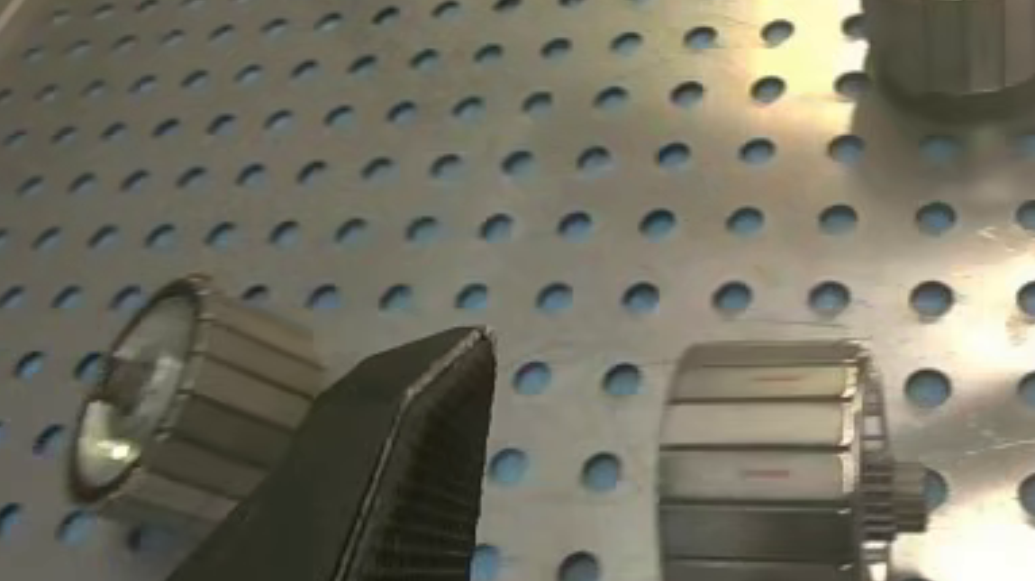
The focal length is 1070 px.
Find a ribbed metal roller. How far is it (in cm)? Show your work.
Pixel: (201, 398)
Edges: (139, 520), (247, 305)
Span in the image = √((247 − 139)² + (520 − 305)²) = 241 px
Actual span ≈ 3.4 cm
Depth = focal length × actual span ÷ span in the image = 1070 × 3.4 ÷ 241 = 15.1 cm
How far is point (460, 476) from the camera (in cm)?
9.2
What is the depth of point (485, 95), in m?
0.208
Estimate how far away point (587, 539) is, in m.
0.146
